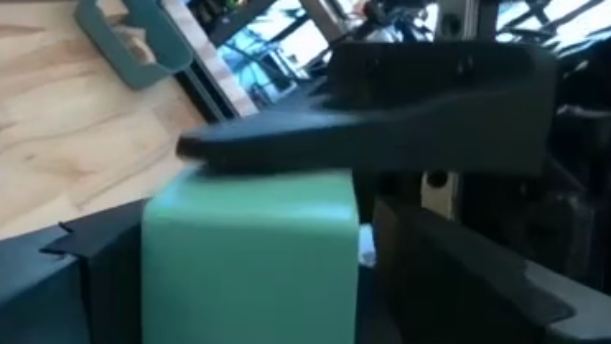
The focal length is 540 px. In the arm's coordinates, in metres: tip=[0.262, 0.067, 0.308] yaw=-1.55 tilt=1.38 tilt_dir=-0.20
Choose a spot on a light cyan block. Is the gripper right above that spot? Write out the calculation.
Light cyan block: pixel (247, 295)
Where the gripper would land: (277, 220)
Error right in the image ≈ -0.013 m
Error up in the image ≈ -0.026 m
Image right, in the arm's axes = (cos(yaw), sin(yaw)) = (cos(-1.55), sin(-1.55)) = (0.021, -1.000)
Image up, in the arm's axes = (-sin(yaw), cos(yaw)) = (1.000, 0.021)
Move = error right · image right + error up · image up = -0.013 · (0.021, -1.000) + (-0.026) · (1.000, 0.021) = (-0.026, 0.012) m
New position = tip + move = (0.262, 0.067) + (-0.026, 0.012) = (0.236, 0.079) m
Distance to move = √((-0.026)² + 0.012²) = 0.029 m
Lined up (within 0.02 m)? 0.029 ≥ 0.02, so no
